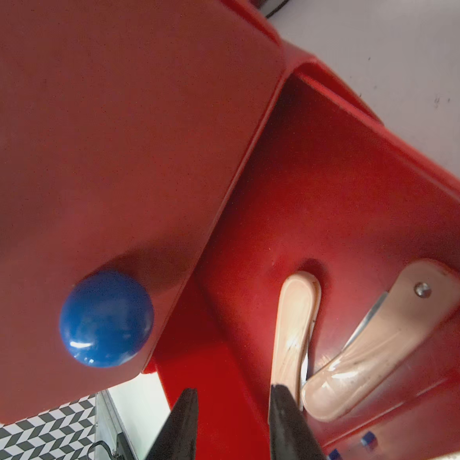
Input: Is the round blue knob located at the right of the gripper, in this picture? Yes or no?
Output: No.
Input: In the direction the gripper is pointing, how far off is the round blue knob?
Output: 0.6 cm forward.
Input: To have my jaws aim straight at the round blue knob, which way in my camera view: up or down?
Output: Up in the wrist-cam view.
